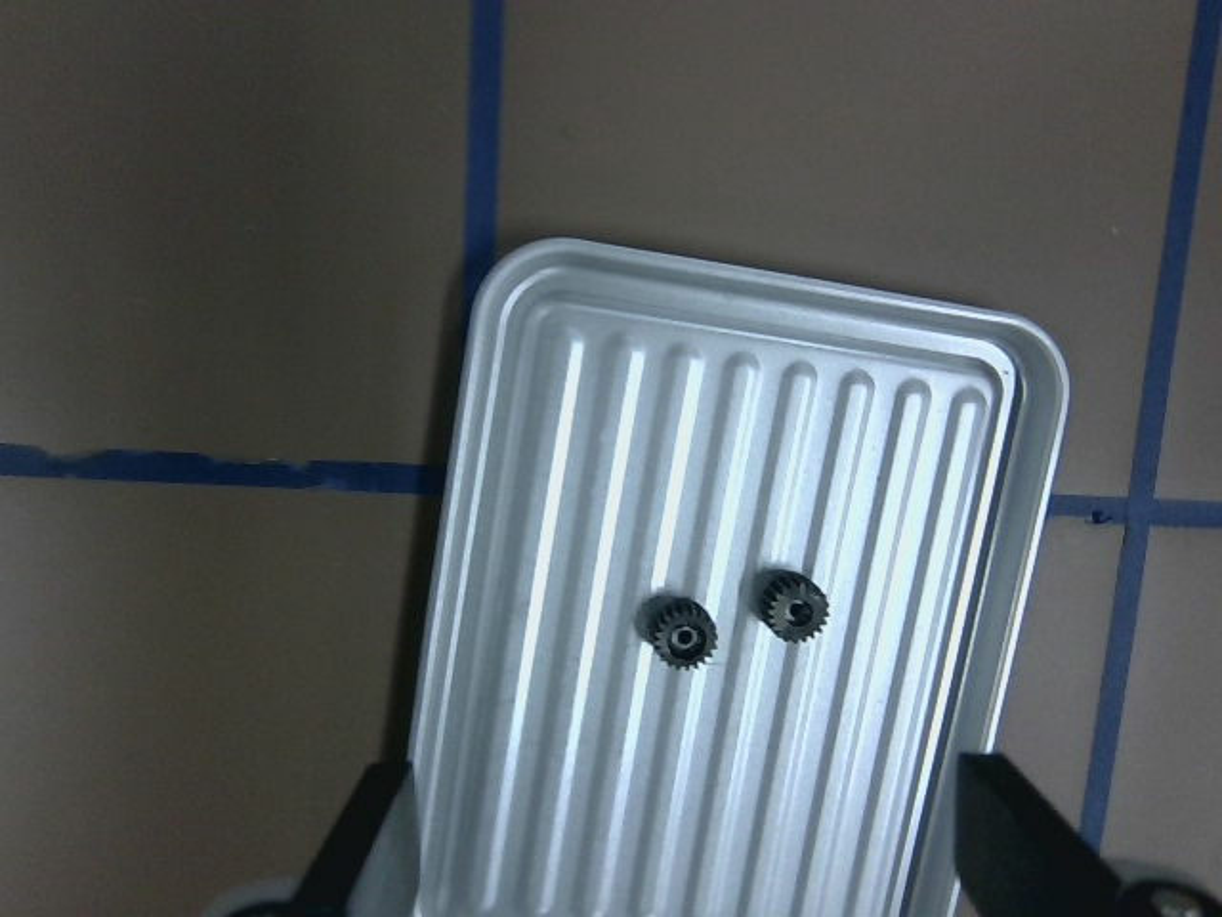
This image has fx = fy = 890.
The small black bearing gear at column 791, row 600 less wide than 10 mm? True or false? False.
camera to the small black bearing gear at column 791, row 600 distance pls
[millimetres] Around 294 mm.
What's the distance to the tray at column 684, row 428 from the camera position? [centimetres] Around 29.4 cm.
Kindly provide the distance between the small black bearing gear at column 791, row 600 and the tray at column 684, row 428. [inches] Around 2.6 in.
